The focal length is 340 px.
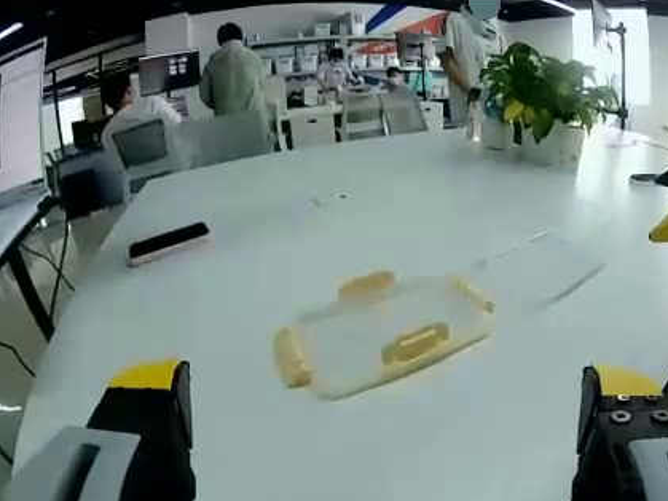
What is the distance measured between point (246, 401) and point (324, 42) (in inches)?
258.34

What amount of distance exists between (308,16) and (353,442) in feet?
22.148

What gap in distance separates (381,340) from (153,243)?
42.7 cm

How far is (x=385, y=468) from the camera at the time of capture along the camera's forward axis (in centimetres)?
18.4

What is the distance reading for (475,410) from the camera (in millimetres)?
210

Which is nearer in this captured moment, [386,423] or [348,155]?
[386,423]

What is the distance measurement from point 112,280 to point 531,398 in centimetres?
54.3

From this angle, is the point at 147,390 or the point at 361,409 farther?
the point at 361,409

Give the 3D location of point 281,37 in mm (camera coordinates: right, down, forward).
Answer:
(-1119, -3851, 5301)

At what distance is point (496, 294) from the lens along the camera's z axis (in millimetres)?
326

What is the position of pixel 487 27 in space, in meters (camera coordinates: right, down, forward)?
(0.811, -1.223, 1.422)

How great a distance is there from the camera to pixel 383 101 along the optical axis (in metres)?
2.890

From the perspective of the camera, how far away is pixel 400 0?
5245 mm

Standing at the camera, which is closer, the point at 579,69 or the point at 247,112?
the point at 579,69

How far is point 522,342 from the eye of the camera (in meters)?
0.258

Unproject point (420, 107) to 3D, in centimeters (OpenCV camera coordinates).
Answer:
(73.2, -124.4, 269.2)

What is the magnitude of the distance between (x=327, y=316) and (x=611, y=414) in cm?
28.8

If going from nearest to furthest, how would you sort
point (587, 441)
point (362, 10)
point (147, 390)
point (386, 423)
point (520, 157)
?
point (587, 441) → point (147, 390) → point (386, 423) → point (520, 157) → point (362, 10)

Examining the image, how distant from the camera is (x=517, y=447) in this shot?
0.173m

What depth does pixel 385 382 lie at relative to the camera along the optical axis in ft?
0.826

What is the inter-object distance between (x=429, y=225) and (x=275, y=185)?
1.352 ft

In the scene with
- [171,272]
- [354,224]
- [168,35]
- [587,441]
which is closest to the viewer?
[587,441]

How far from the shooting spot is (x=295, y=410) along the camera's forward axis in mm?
236
